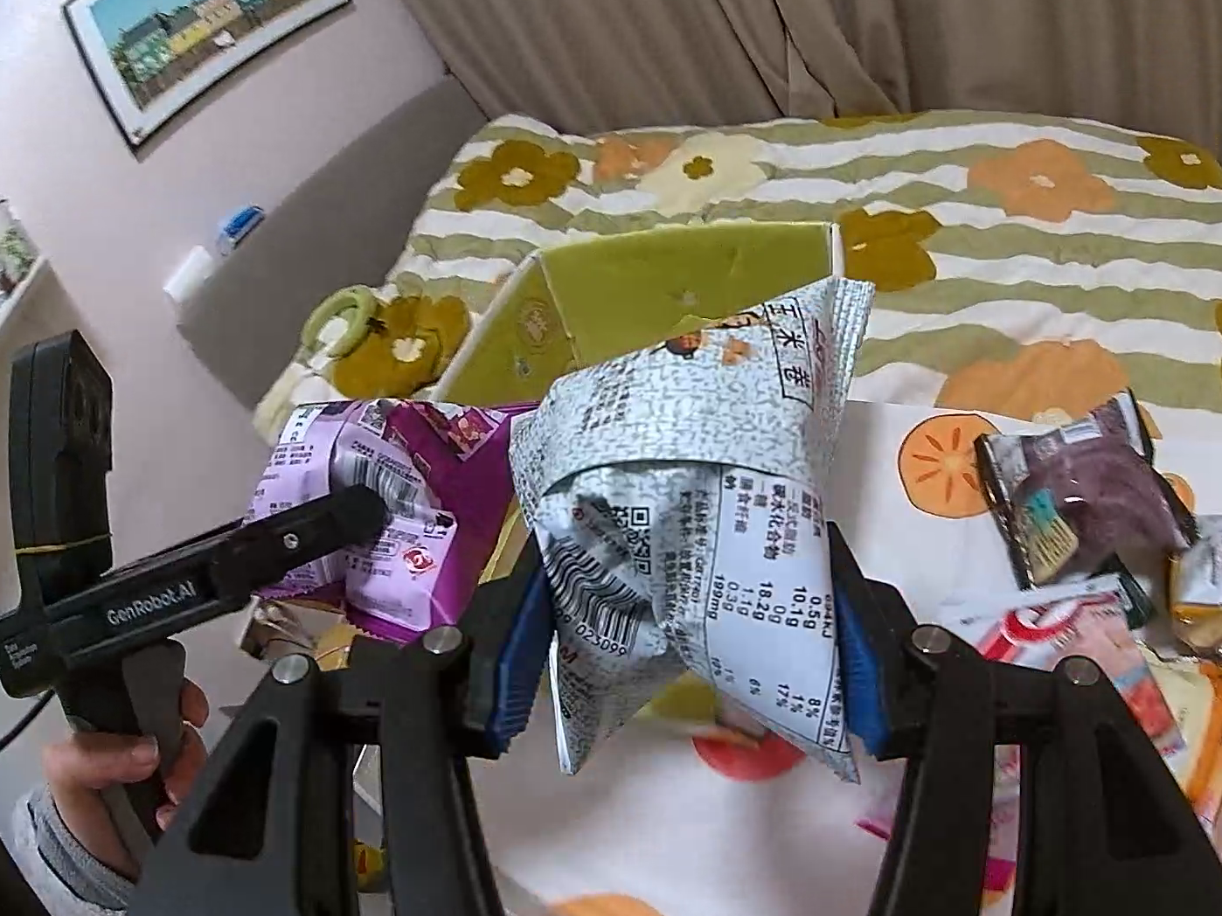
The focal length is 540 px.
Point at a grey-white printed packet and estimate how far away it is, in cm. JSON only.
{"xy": [672, 468], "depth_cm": 9.5}
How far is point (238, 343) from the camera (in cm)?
85.2
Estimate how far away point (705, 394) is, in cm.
10.5
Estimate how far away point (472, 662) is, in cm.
7.4
